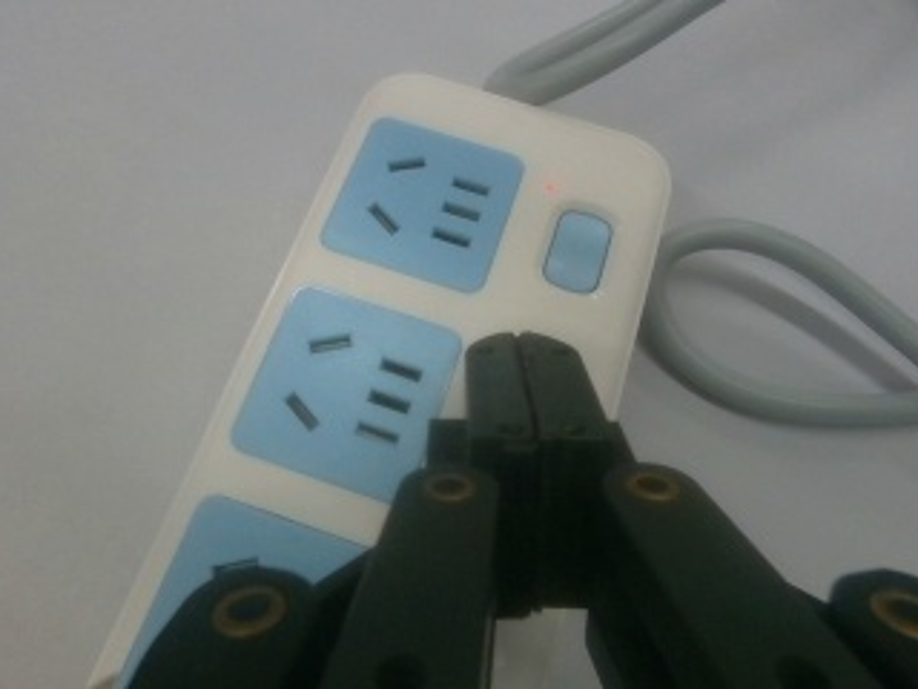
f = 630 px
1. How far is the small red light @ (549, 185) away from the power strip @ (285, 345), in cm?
6 centimeters.
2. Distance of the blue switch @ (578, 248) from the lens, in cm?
13 centimeters.
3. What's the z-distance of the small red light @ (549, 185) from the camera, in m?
0.13 meters.
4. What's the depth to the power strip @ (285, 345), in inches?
5 inches.
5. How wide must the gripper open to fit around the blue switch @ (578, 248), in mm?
10 millimeters.
